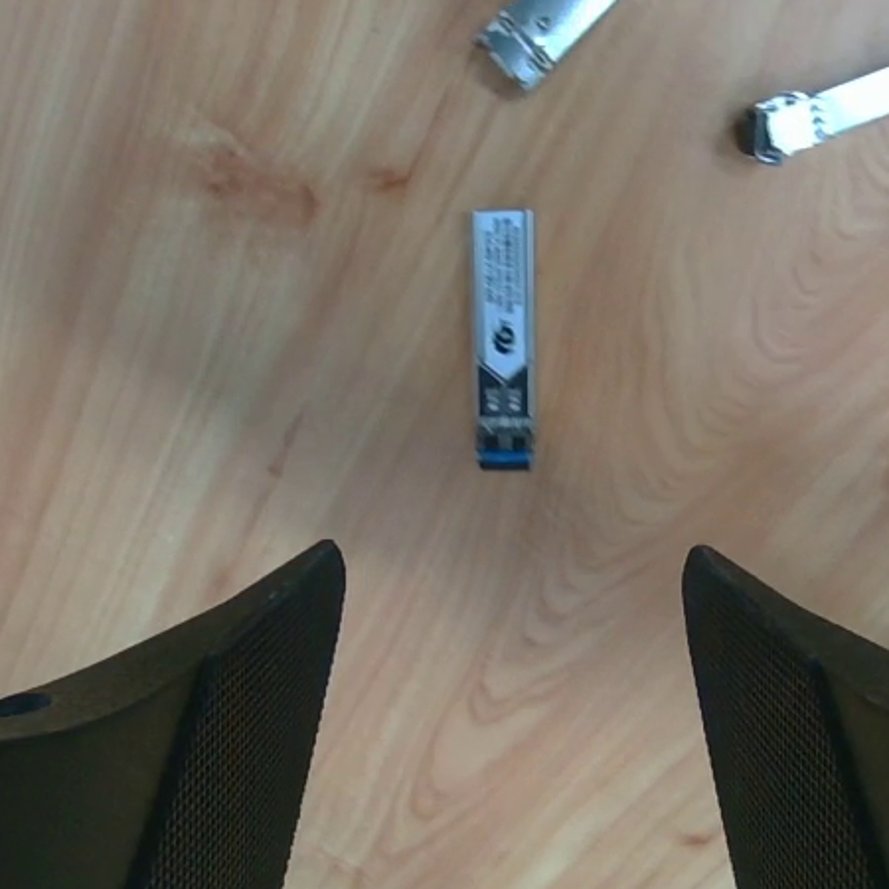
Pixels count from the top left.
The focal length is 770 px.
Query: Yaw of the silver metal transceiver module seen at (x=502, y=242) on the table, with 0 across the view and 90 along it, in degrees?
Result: 88 deg
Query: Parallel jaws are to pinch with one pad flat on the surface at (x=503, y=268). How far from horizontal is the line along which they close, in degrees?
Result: 77 deg
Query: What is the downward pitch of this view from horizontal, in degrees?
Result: 68 deg
